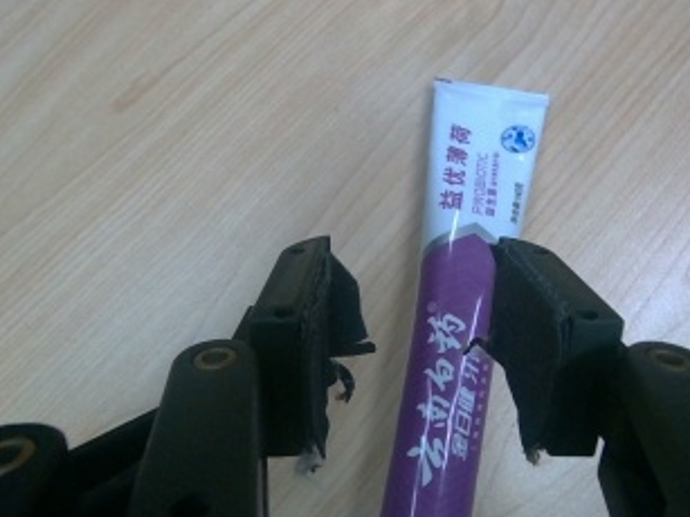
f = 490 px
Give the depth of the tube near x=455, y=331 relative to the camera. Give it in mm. Around 158mm.
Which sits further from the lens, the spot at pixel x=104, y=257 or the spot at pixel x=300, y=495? The spot at pixel x=104, y=257.
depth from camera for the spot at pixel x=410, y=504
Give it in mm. Around 148mm.
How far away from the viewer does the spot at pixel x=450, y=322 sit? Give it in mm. Around 159mm.
